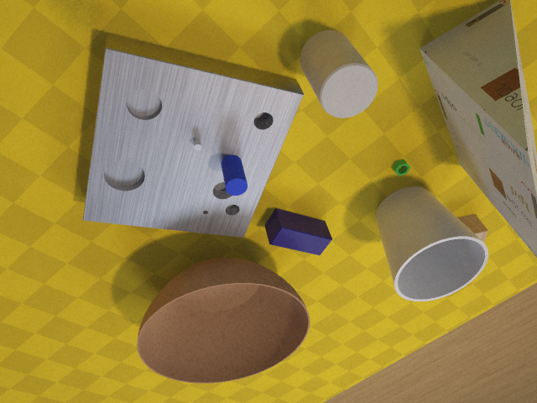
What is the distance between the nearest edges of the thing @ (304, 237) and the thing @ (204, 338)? 2 cm
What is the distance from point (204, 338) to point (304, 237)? 18 cm
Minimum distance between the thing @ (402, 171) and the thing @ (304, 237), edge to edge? 8 cm
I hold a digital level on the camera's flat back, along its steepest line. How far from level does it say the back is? 43 deg
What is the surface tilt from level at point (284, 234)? 1 deg
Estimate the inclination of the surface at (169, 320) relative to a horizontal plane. 51 deg
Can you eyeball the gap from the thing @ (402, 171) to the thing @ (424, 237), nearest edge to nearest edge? 2 cm
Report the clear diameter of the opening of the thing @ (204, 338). 16 cm
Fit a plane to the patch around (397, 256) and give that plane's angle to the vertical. 9 deg
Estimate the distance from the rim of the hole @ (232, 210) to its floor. 1 cm
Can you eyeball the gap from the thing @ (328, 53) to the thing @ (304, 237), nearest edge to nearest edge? 13 cm
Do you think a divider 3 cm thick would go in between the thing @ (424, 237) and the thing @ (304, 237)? Yep
